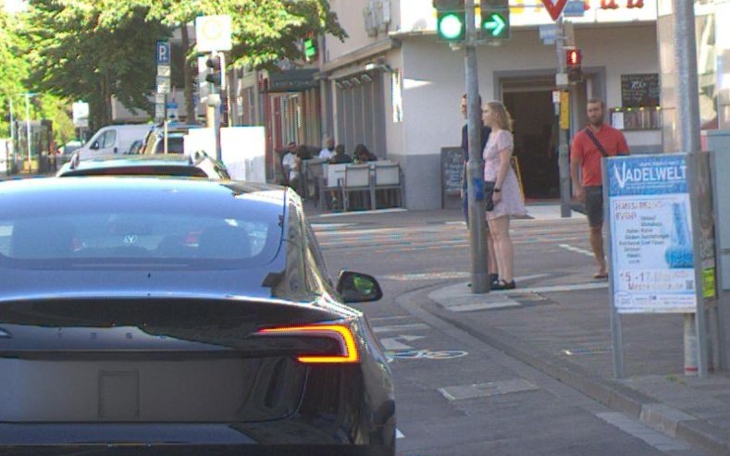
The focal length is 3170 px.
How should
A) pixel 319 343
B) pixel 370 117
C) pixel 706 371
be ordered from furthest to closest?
pixel 370 117
pixel 706 371
pixel 319 343

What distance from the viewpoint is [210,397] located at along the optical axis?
1016cm

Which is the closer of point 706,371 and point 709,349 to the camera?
point 706,371

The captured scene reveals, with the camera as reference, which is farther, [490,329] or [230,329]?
[490,329]

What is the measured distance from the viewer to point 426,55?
192 ft

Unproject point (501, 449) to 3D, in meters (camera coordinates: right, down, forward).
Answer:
(0.69, 1.11, 15.99)

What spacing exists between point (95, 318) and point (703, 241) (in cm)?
813

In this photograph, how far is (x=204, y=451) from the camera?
33.1ft

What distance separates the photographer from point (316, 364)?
10.2m

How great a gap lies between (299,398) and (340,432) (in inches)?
6.8

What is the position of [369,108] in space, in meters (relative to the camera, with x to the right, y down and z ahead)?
(0.10, -2.78, 74.19)

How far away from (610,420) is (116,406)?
24.1 feet

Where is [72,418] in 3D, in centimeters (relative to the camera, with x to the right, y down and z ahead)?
(-93, 60, 1010)

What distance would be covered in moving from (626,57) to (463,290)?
90.0 feet

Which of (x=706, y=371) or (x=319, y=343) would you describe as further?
(x=706, y=371)

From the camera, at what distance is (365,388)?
33.5 feet

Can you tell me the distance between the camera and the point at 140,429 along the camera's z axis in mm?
10107

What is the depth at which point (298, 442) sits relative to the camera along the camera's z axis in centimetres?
1018

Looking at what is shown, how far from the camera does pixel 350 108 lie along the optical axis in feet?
255

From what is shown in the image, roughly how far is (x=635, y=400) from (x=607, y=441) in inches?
54.8

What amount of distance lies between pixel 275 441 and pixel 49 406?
2.39 ft

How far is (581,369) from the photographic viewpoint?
1991cm

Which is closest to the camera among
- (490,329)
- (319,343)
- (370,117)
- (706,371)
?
(319,343)
